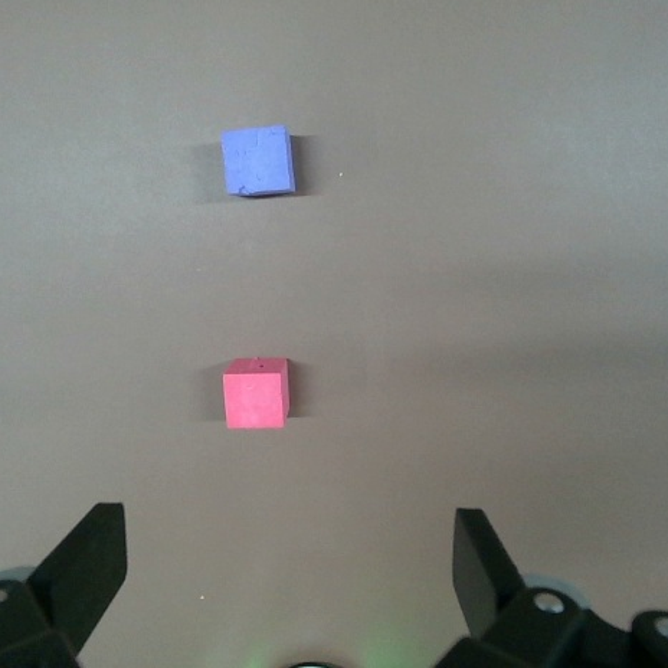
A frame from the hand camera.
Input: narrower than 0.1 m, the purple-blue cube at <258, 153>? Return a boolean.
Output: True
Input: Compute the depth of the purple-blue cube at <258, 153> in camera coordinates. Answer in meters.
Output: 0.526
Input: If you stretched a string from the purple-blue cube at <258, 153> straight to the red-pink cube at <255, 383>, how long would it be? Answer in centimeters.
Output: 22.7
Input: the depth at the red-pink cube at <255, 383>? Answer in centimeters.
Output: 57.4
